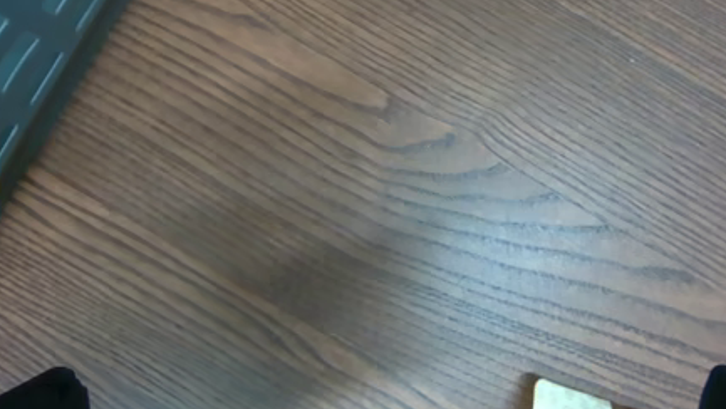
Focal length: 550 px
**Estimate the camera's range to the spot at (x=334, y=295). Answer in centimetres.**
27.7 centimetres

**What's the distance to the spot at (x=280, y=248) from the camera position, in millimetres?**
278 millimetres

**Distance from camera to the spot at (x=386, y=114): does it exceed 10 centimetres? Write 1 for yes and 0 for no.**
1

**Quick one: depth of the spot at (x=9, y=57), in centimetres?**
21.4 centimetres

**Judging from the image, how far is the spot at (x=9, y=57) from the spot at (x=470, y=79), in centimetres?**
20.6 centimetres

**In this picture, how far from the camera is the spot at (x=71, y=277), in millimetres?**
276 millimetres

